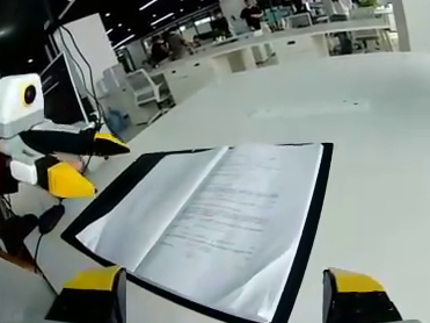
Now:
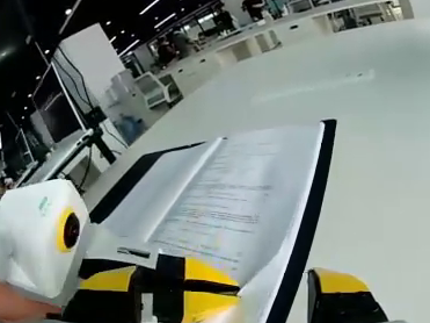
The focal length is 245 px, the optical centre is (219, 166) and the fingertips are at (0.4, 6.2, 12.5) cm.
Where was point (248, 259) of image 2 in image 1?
[260, 252]
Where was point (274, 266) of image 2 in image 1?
[282, 260]
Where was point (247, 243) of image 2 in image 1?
[258, 239]
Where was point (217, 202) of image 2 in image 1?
[228, 204]
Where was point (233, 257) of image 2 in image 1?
[246, 250]
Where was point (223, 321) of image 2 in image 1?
[237, 302]
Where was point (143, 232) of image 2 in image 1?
[155, 226]
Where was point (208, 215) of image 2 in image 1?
[220, 215]
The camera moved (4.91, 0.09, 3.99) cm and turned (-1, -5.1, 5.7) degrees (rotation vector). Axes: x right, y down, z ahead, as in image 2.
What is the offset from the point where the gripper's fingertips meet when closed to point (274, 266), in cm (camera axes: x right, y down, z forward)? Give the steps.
In image 1: (282, 260)
Lens distortion: too large to triangulate
Estimated depth ≈ 18.3 cm
Right of the camera ≈ 4.4 cm
Down from the camera ≈ 8.0 cm
Offset = (right, down, depth) − fingertips = (4.4, 8.0, 18.3) − (0.4, 6.2, 12.5) = (4.0, 1.8, 5.8) cm
Between the fingers? no
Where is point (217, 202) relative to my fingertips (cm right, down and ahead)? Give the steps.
In image 1: (228, 204)
Lens distortion: small
With the camera's turn undone = (228, 204) rotated by (1, 5.1, -5.7) degrees = (253, 198)
Shift in x = 253 − 217 = 36 px
Pixels from centre = 253 − 219 = 34 px
Depth = (focal length × move right − pixels from centre × move ahead) ÷ shift = (245 × 4.91 − 34 × 3.99) ÷ 36 = (1202.95 − 135.66) ÷ 36 = 1067.29 ÷ 36 = 29.6 cm
Right of the camera = (x − centre x) × depth ÷ focal length = (217 − 219) × 29.6 ÷ 245 = -0.2 cm
Down from the camera = (y − centre y) × depth ÷ focal length = (202 − 166) × 29.6 ÷ 245 = 4.3 cm
Offset = (right, down, depth) − fingertips = (-0.2, 4.3, 29.6) − (0.4, 6.2, 12.5) = (-0.6, -1.9, 17.1) cm
Between the fingers? no
